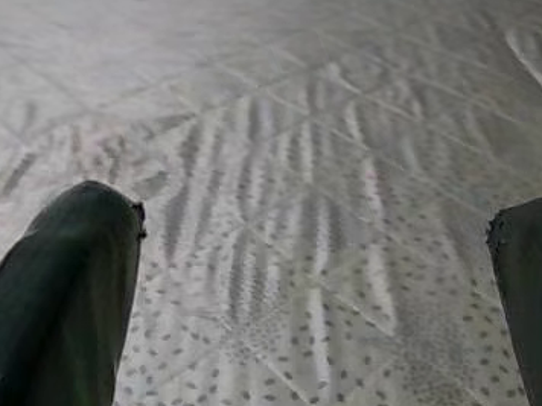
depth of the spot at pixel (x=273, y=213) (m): 0.635
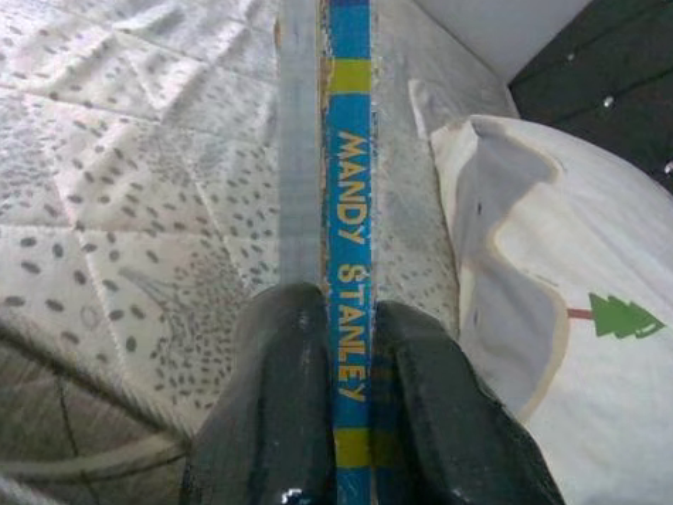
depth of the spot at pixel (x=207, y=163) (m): 0.413
